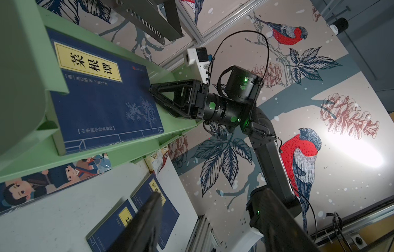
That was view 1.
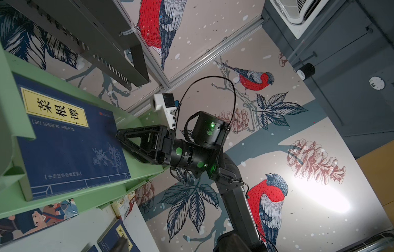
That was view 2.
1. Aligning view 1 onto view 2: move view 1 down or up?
down
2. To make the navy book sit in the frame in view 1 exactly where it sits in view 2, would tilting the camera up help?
yes
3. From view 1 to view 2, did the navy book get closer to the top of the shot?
no
